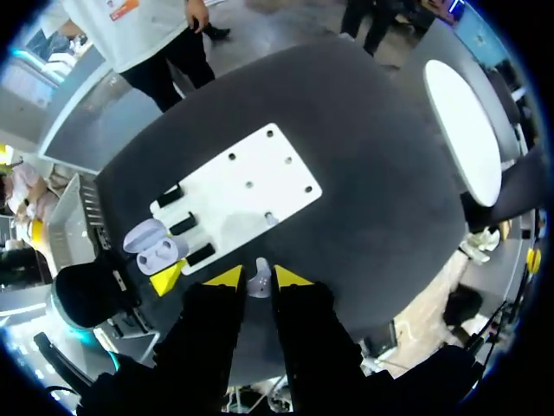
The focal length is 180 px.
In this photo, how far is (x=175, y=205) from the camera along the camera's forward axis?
0.32 m

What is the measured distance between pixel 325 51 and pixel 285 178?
36.2cm

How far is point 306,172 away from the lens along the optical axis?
307 millimetres

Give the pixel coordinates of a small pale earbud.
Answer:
[260,279]

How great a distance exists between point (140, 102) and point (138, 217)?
4.679 ft

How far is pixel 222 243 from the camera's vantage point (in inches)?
12.07

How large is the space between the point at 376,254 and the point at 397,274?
0.08 m

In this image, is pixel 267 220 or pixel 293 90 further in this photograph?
pixel 293 90

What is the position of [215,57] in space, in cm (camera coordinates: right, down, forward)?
(-42.5, -122.2, 114.9)

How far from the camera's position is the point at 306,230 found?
1.002 feet

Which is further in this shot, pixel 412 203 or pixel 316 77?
pixel 316 77

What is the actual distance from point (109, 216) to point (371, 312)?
0.64 m

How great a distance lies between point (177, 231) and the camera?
0.29 m

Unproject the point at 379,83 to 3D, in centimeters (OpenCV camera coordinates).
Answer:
(27.7, -29.1, 31.5)

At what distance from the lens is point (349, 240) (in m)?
0.30

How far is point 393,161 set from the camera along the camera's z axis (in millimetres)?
303

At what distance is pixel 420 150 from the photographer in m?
0.30
